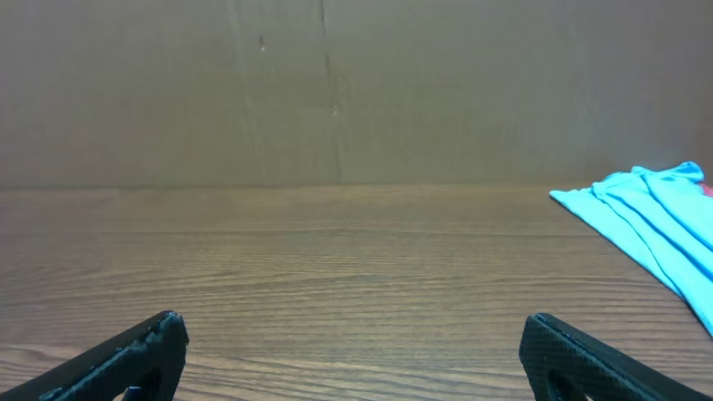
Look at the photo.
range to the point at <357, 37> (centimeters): 53.7
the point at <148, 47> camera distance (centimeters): 58.0
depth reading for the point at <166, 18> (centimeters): 55.6
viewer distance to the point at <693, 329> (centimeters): 30.8
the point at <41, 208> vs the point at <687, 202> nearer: point at <687, 202>
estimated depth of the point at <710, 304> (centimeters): 31.9
